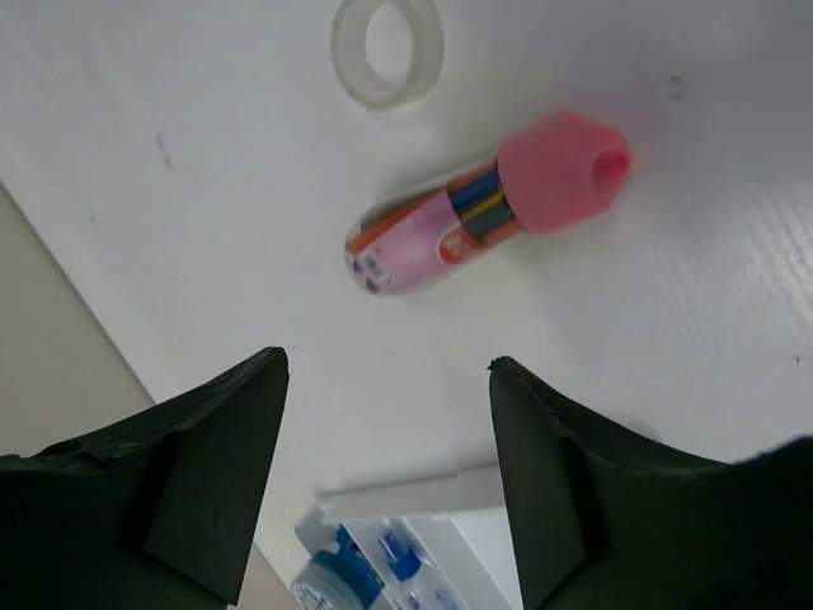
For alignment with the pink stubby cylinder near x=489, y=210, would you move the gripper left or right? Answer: Right
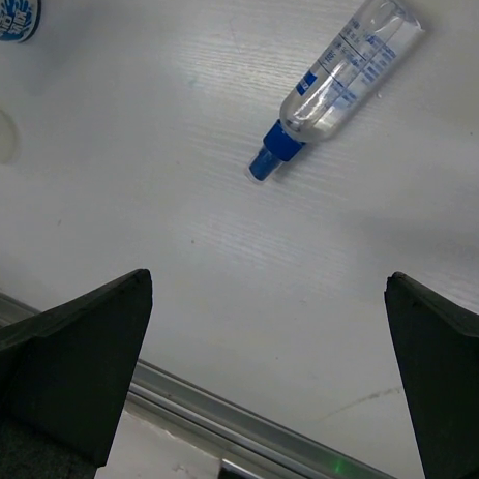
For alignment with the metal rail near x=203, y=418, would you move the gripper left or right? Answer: Left
